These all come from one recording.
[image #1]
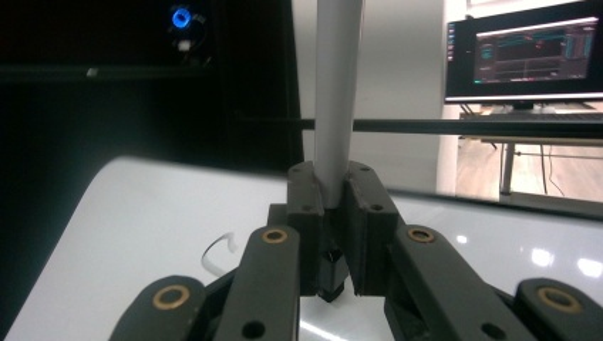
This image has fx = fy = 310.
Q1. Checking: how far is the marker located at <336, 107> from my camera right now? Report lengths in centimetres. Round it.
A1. around 9 centimeters

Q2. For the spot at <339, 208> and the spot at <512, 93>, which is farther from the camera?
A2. the spot at <512, 93>

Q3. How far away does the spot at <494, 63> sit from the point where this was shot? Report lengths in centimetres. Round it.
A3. around 127 centimeters

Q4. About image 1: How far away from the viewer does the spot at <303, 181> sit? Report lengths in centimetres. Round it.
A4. around 10 centimeters

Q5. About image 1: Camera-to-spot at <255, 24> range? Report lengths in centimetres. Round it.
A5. around 125 centimeters

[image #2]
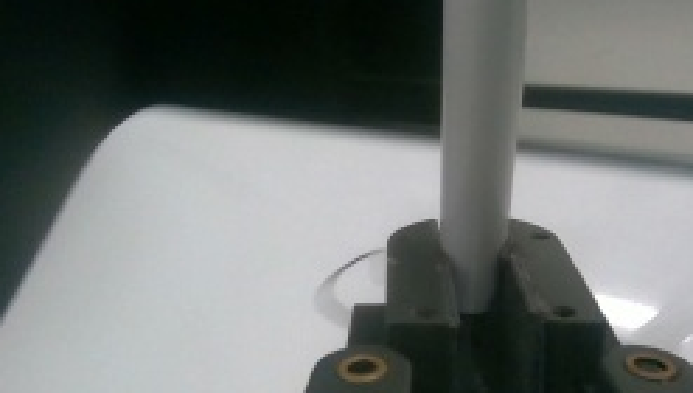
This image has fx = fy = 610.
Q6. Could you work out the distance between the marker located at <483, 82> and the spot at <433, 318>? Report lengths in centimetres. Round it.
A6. around 3 centimeters

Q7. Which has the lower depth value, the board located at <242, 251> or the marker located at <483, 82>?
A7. the marker

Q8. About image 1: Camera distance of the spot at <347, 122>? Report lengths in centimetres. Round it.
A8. around 9 centimeters

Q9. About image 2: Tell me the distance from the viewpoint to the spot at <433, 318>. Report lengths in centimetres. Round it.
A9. around 8 centimeters

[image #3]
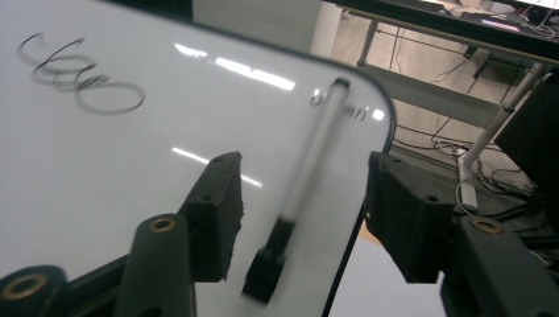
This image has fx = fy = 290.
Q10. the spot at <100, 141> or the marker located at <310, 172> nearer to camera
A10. the marker located at <310, 172>

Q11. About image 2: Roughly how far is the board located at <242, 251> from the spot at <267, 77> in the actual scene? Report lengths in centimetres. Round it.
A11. around 123 centimeters

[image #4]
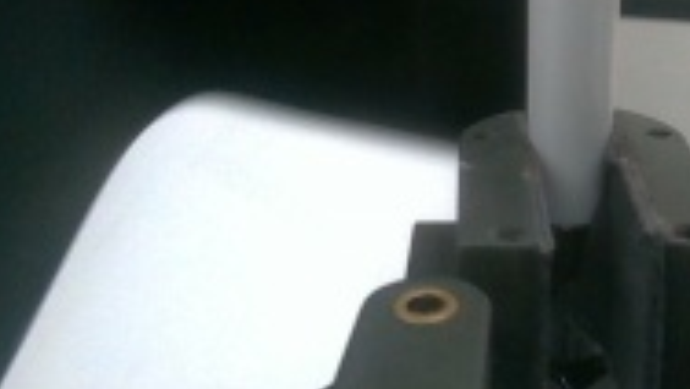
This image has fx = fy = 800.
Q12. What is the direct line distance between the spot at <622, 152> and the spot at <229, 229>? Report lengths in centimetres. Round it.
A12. around 12 centimeters

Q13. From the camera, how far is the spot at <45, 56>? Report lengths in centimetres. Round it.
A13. around 108 centimeters

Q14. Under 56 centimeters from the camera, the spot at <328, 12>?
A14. nope

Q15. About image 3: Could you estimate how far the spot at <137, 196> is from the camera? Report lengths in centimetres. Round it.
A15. around 18 centimeters

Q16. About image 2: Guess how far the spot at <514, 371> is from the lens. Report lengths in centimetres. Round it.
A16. around 8 centimeters

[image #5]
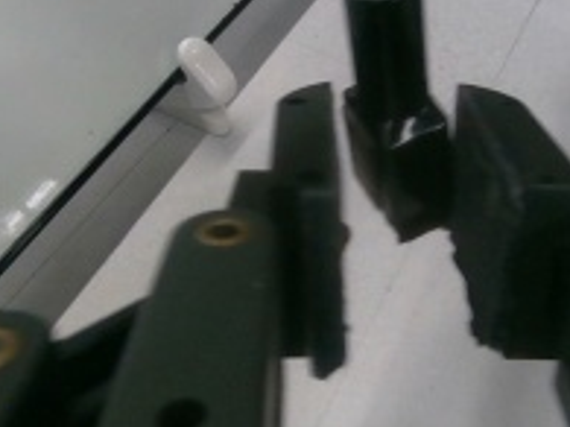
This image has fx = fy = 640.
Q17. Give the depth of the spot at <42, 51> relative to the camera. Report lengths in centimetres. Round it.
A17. around 17 centimeters

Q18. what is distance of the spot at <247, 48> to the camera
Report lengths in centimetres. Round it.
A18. around 25 centimeters

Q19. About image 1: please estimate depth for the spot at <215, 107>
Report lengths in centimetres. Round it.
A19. around 139 centimeters

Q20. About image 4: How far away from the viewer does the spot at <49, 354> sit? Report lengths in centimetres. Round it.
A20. around 22 centimeters

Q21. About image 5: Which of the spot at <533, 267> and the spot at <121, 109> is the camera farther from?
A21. the spot at <121, 109>

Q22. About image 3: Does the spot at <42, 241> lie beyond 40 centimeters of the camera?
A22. nope

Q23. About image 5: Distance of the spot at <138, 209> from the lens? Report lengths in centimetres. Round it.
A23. around 21 centimeters

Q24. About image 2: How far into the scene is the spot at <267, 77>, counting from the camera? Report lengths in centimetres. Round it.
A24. around 138 centimeters

